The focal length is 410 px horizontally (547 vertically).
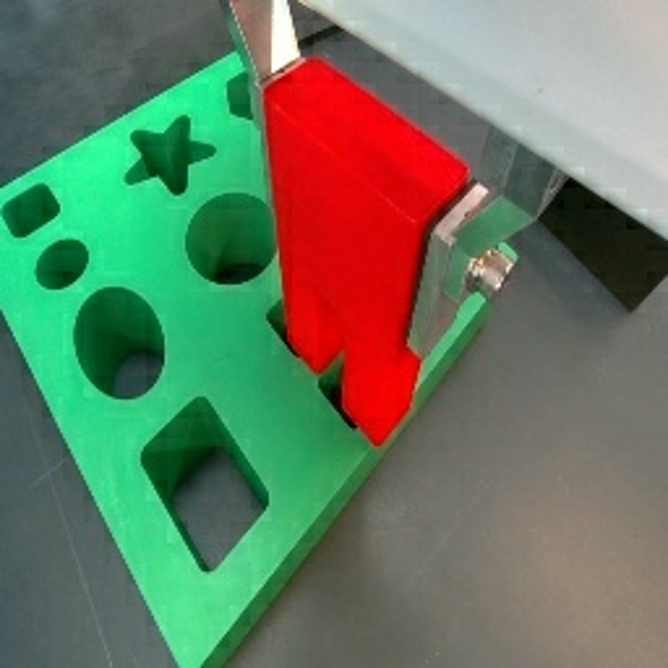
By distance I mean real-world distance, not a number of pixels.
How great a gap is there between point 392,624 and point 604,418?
0.167 metres

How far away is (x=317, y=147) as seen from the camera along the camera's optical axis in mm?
119

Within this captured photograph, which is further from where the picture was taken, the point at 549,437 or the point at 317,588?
the point at 549,437

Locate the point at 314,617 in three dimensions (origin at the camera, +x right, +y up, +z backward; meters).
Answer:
(-0.006, -0.105, -0.202)

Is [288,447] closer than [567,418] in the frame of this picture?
Yes

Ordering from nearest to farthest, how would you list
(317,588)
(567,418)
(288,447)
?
(288,447) < (317,588) < (567,418)

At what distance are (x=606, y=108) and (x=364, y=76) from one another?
1.192 feet

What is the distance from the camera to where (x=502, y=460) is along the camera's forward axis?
0.241 meters

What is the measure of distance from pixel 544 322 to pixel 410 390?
0.558ft

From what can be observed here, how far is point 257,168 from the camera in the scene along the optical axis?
25.6cm

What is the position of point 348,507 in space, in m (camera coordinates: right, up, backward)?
(0.012, -0.070, -0.225)

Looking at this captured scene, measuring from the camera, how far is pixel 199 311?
0.694ft

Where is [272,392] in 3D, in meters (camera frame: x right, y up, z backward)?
(-0.026, -0.020, -0.196)

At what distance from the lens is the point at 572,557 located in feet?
0.725

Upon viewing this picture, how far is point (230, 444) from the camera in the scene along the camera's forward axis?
0.662 feet

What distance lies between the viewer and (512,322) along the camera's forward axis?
0.283 m

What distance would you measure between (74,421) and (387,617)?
0.166 meters

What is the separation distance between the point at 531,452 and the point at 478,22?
0.729ft

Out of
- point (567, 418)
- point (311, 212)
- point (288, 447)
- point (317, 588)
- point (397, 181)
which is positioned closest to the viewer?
point (397, 181)

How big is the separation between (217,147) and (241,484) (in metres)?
0.159

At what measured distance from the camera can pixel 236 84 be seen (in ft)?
0.977

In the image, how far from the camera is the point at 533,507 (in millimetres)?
231

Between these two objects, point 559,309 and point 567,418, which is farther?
point 559,309
